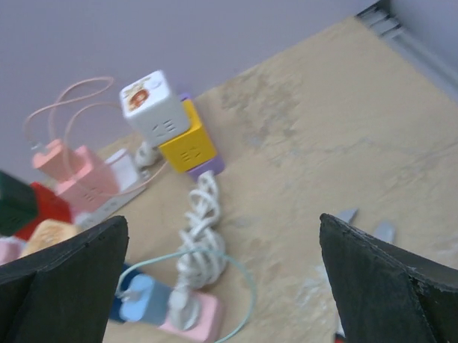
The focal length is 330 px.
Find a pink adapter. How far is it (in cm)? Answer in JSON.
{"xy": [84, 190], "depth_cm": 43.2}
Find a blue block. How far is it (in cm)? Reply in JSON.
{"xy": [146, 308], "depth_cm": 31.0}
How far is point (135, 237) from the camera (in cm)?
44.7
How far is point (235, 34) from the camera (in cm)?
49.2
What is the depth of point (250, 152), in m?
0.450
